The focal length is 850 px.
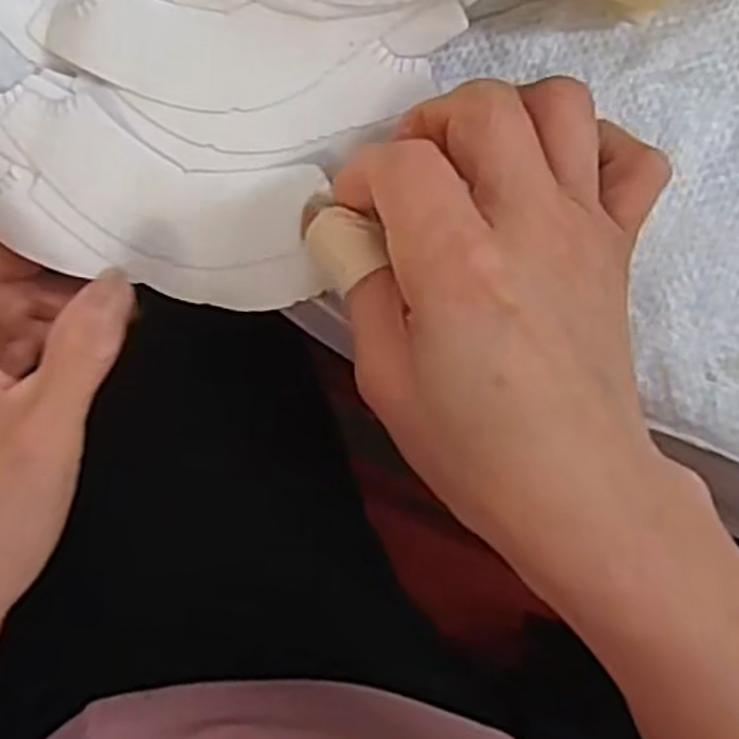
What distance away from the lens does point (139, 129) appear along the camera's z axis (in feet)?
0.816

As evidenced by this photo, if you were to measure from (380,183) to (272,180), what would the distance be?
0.050 metres

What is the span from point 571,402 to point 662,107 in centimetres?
11.8

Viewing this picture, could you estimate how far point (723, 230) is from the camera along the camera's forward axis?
0.948 ft

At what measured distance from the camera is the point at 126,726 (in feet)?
1.159

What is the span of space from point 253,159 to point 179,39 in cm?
4.4

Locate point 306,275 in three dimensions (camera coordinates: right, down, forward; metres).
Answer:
(-0.020, -0.030, 0.268)

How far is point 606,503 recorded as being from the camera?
0.231m

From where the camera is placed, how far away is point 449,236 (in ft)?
0.692

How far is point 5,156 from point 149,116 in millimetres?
49

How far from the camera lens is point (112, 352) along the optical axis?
24.0 cm

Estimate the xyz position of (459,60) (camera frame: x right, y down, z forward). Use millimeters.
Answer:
(29, -100, 272)

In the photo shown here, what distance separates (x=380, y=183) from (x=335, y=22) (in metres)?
0.058

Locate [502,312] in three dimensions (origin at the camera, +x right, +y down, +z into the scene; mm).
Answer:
(30, -15, 211)

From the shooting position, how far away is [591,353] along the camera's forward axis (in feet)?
0.747

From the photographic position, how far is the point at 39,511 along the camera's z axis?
0.773ft

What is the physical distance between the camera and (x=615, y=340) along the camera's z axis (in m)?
0.235
